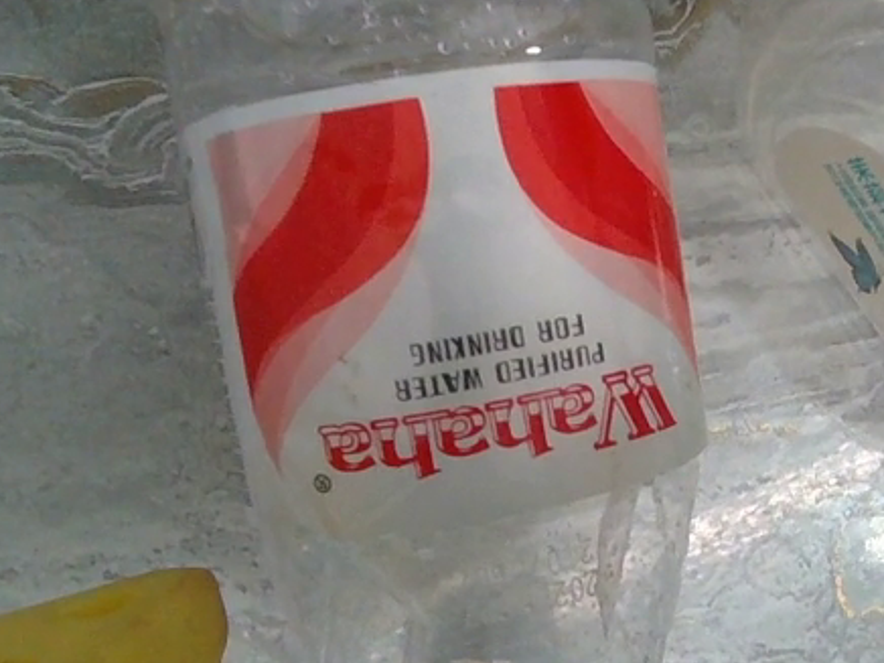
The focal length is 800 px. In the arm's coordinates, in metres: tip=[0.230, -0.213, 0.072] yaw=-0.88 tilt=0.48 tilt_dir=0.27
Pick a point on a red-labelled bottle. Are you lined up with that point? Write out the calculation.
Red-labelled bottle: at (457, 313)
Going straight down, the gripper lands at: (555, 609)
Error right in the image ≈ -0.011 m
Error up in the image ≈ 0.035 m
Image right, in the arm's axes = (cos(yaw), sin(yaw)) = (cos(-0.88), sin(-0.88)) = (0.637, -0.771)
Image up, in the arm's axes = (-sin(yaw), cos(yaw)) = (0.771, 0.637)
Move = error right × image right + error up × image up = -0.011 × (0.637, -0.771) + 0.035 × (0.771, 0.637) = (0.020, 0.031) m
Target = tip + move = (0.230, -0.213) + (0.020, 0.031) = (0.250, -0.182) m
Distance to move = √(0.020² + 0.031²) = 0.037 m
Lined up (within 0.02 m)? 0.037 ≥ 0.02, so no
